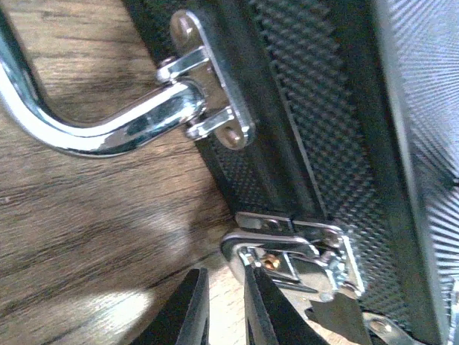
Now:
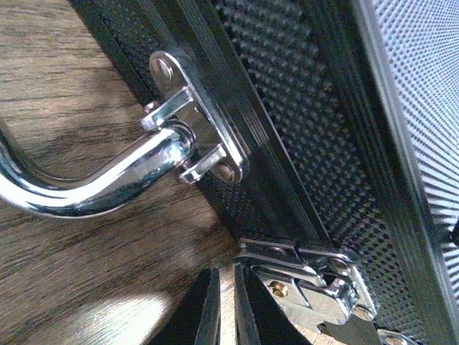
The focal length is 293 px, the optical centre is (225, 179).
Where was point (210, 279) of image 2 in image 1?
on the gripper
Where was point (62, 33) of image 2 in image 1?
out of view
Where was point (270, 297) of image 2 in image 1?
on the gripper
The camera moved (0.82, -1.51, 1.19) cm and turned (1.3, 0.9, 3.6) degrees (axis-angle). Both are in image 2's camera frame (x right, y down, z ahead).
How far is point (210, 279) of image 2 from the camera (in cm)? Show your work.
Same point in image 1: it moves with the camera, so can't triangulate
Estimated depth ≈ 8.2 cm
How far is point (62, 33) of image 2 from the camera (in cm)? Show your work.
Same point in image 1: out of view, so can't triangulate
Estimated depth ≈ 7.1 cm
